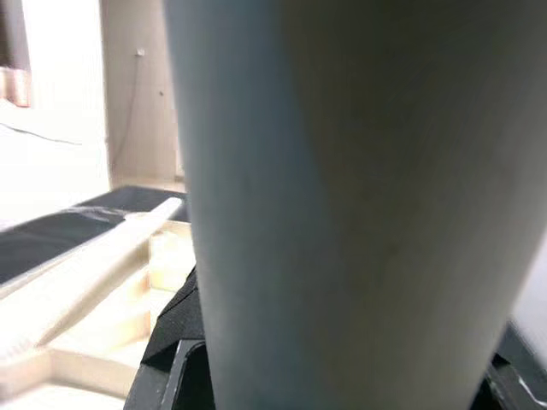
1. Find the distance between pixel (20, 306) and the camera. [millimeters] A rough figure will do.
343 mm
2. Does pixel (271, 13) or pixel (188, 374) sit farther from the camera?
pixel (188, 374)
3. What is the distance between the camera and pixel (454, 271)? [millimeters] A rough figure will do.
47 mm
